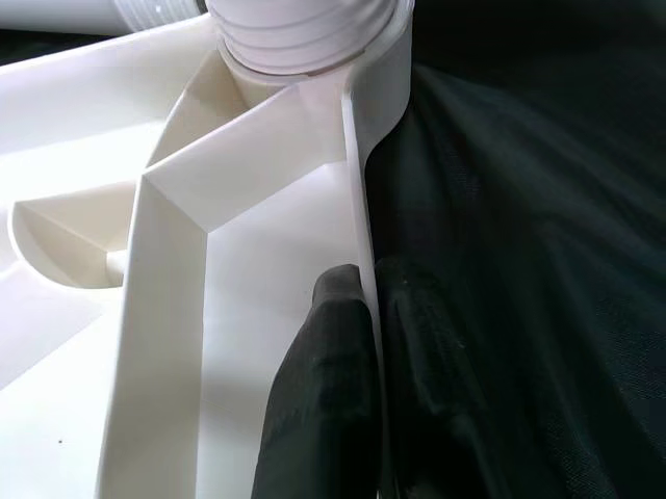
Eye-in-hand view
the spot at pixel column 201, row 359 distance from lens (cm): 12.1
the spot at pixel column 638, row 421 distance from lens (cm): 8.9
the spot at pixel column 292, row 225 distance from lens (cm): 13.4
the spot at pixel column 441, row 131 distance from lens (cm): 12.9
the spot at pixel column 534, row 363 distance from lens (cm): 9.7
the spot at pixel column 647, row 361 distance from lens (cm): 9.4
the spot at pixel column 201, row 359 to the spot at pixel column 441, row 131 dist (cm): 9.7
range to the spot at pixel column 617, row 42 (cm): 13.0
